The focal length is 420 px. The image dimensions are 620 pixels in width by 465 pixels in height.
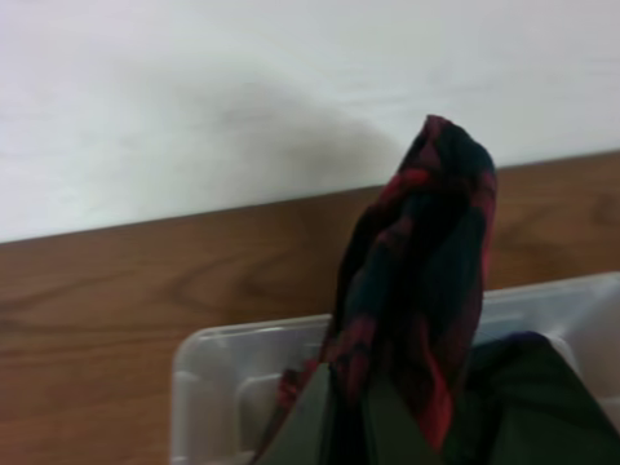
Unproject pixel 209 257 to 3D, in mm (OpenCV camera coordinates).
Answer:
(-119, 30, 514)

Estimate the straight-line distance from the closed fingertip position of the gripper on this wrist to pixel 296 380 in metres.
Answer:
0.33

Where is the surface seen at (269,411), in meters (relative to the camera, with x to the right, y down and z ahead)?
(-0.039, 0.176, 0.414)

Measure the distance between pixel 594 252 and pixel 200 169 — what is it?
47.7cm

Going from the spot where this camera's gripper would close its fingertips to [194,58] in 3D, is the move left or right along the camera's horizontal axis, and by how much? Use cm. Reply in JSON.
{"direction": "left", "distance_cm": 10.2}

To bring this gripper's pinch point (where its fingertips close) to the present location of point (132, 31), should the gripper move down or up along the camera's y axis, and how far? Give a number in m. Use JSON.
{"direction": "up", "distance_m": 0.188}

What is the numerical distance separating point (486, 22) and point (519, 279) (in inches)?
11.07

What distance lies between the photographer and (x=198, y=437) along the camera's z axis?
1.045 feet

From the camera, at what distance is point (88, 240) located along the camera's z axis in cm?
53.6

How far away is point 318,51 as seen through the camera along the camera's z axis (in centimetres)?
36.5

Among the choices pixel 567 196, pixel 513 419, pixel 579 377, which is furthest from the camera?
pixel 567 196

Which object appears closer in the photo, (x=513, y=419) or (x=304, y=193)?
(x=513, y=419)

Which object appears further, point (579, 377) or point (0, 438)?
point (0, 438)

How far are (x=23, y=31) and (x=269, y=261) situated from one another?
0.31m

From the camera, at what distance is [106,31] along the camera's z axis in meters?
0.33

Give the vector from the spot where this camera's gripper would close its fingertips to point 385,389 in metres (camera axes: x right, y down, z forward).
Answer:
(0.008, -0.005, -0.019)

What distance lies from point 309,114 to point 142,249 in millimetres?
265

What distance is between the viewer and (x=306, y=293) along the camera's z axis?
48.3cm

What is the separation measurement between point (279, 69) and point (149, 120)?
135mm

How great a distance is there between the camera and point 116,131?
1.359 feet

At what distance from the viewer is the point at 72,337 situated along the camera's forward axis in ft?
1.56

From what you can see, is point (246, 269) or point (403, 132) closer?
point (403, 132)

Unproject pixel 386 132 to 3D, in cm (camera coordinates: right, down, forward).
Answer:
(8.7, -11.3, 46.7)

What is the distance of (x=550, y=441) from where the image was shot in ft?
1.10

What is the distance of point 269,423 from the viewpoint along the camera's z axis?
0.41 meters

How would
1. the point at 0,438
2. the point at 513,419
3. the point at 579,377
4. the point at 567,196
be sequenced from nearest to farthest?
the point at 513,419 < the point at 579,377 < the point at 0,438 < the point at 567,196

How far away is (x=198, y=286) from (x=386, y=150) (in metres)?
0.27
